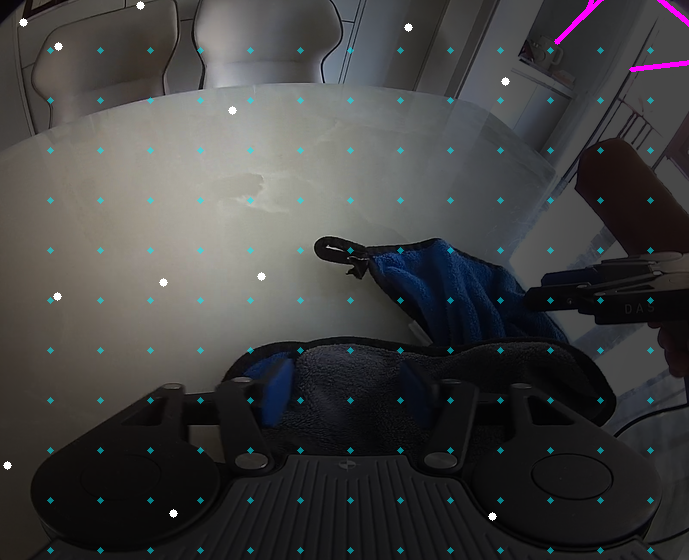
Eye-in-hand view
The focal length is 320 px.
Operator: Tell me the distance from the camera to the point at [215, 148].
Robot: 29.2 cm
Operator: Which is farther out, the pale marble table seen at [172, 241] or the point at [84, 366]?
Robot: the pale marble table seen at [172, 241]
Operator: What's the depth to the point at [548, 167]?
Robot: 49.0 cm
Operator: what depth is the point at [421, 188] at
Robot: 32.5 cm
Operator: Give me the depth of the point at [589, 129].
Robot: 154.1 cm
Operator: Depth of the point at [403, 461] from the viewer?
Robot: 6.1 cm
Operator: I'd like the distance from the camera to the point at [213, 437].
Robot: 14.6 cm
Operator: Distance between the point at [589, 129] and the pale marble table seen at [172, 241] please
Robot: 247.7 cm
